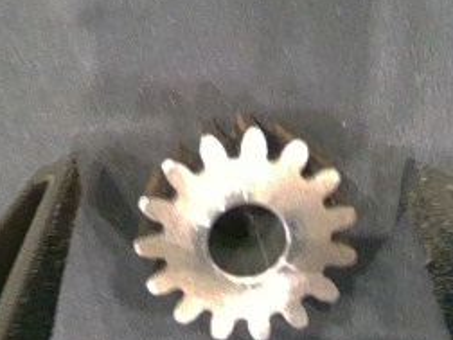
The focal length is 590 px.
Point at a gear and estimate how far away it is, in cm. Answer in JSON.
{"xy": [245, 249], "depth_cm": 12.3}
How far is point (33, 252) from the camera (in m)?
0.091
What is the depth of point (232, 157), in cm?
11.4
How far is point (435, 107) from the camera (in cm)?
13.2
